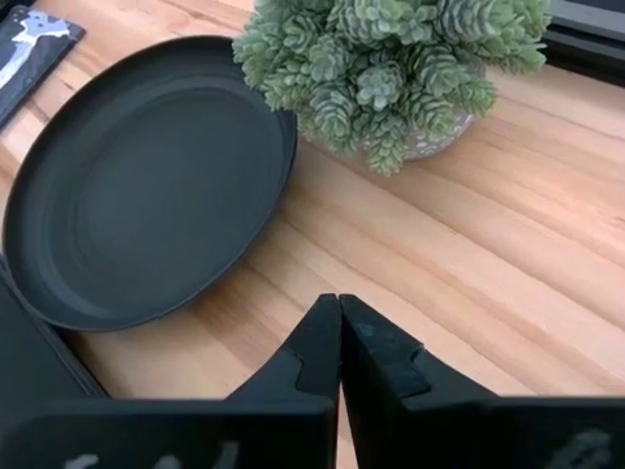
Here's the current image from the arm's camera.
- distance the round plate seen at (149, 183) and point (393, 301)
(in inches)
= 8.6
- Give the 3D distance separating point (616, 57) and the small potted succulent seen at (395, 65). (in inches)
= 6.2
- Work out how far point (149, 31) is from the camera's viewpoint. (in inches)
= 17.1
